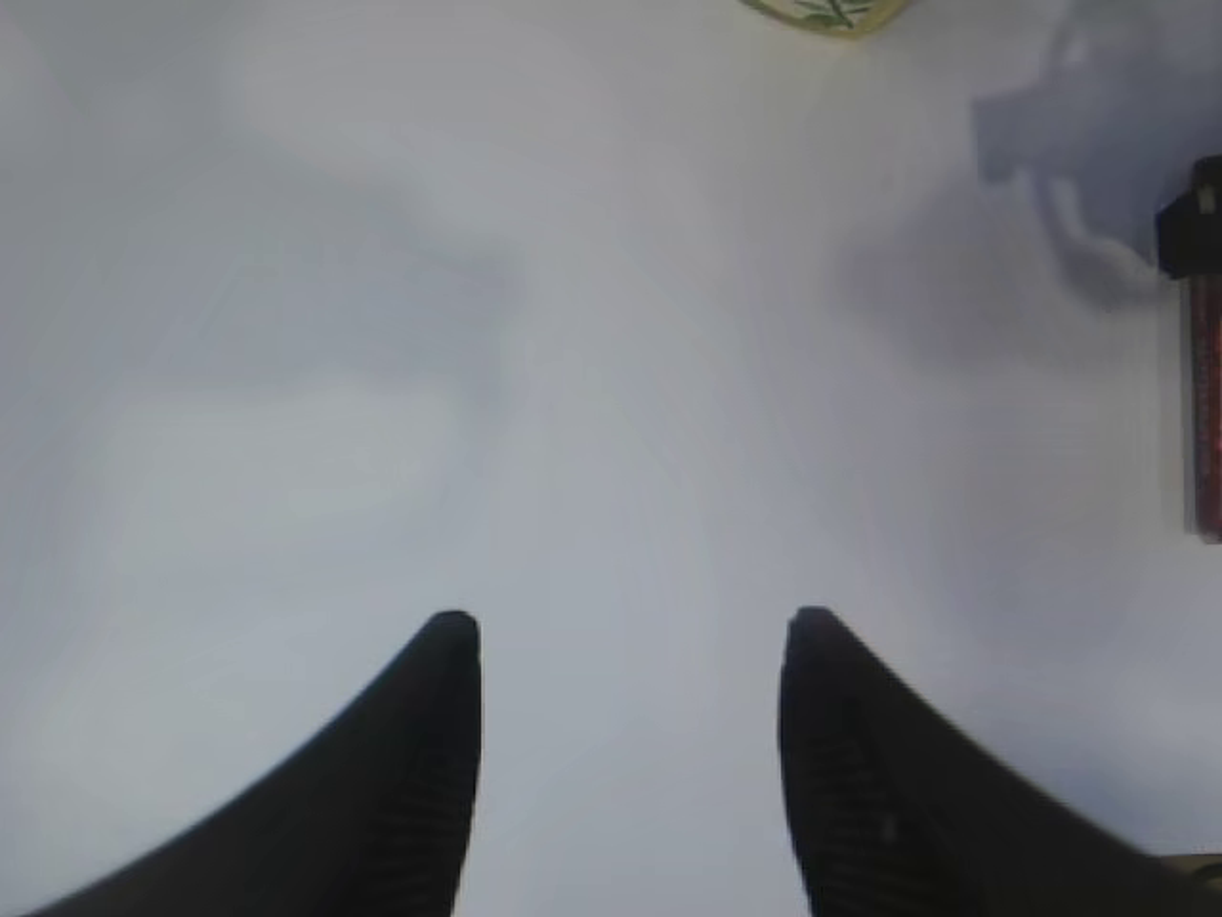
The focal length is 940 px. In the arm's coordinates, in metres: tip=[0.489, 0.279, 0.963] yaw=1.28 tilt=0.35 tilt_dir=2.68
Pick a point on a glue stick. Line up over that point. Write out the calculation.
Glue stick: pixel (1203, 409)
Where the gripper would land: (583, 508)
Gap right in the image ≈ 0.210 m
Gap up in the image ≈ 0.036 m
Image right, in the arm's axes = (cos(yaw), sin(yaw)) = (cos(1.28), sin(1.28)) = (0.287, 0.958)
Image up, in the arm's axes = (-sin(yaw), cos(yaw)) = (-0.958, 0.287)
Move = gap right × image right + gap up × image up = 0.210 × (0.287, 0.958) + 0.036 × (-0.958, 0.287) = (0.026, 0.212) m
New position = tip + move = (0.489, 0.279) + (0.026, 0.212) = (0.515, 0.491) m
Distance to move = √(0.026² + 0.212²) = 0.214 m
Lined up before moving (within 0.02 m)? 0.214 ≥ 0.02, so no
